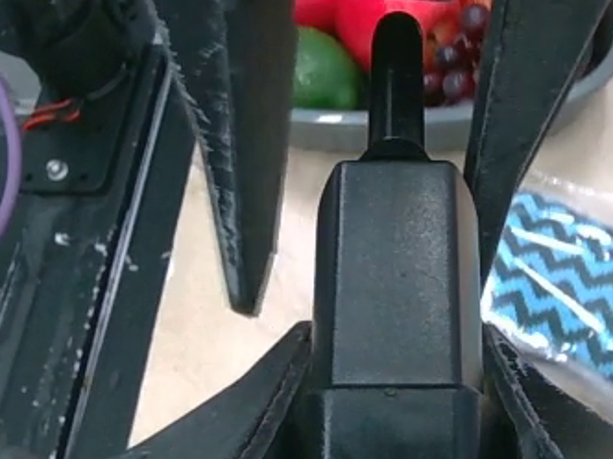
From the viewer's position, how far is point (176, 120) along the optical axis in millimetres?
529

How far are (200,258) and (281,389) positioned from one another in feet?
1.213

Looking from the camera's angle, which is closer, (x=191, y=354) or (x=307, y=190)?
(x=191, y=354)

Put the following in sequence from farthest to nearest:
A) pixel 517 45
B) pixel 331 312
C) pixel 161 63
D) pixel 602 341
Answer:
pixel 161 63 → pixel 602 341 → pixel 517 45 → pixel 331 312

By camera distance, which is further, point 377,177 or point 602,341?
point 602,341

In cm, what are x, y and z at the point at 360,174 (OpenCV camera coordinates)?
(0.8, -0.7, 9.8)

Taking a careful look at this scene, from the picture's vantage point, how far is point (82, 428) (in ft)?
1.429

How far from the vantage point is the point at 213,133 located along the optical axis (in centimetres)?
13.4

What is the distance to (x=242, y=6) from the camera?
0.416 ft

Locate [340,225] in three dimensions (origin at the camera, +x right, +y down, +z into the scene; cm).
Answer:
(0.5, 0.0, 9.4)

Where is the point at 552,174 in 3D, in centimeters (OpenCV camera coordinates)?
(15.3, -3.5, 43.6)

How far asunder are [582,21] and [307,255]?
349 millimetres

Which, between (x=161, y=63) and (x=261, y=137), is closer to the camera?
(x=261, y=137)

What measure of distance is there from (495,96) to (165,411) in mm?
351

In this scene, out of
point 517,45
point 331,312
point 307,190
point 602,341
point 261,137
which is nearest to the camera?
point 331,312

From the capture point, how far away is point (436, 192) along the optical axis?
0.097m

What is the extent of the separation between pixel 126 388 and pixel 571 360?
25.7cm

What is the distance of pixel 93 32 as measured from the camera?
19.69 inches

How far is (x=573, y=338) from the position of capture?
13.03 inches

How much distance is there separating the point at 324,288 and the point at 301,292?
35.2 centimetres

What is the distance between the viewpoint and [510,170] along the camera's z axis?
126 millimetres

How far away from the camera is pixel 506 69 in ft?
0.382

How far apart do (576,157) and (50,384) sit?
347 mm
